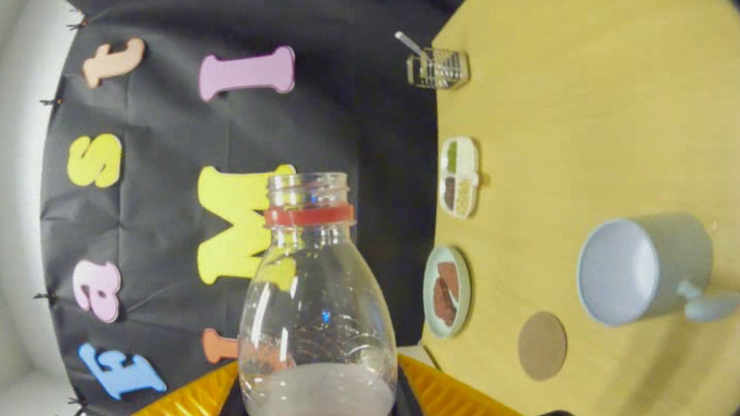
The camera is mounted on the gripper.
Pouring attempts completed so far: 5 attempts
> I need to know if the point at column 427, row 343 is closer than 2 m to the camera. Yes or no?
yes
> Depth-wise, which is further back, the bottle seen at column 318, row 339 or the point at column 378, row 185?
The point at column 378, row 185 is farther.
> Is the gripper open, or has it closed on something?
It appears to be closed around a clear plastic container.
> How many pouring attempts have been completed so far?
5 attempts
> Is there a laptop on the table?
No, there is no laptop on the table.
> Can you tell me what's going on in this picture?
A gripper holds a clear plastic bottle beside a light wooden table with a pale mug, a plate of food and a divided dish, in front of a black backdrop with colorful letters, all seen sideways.
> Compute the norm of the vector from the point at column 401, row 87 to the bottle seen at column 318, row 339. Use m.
Roughly 0.863 m in a straight line.
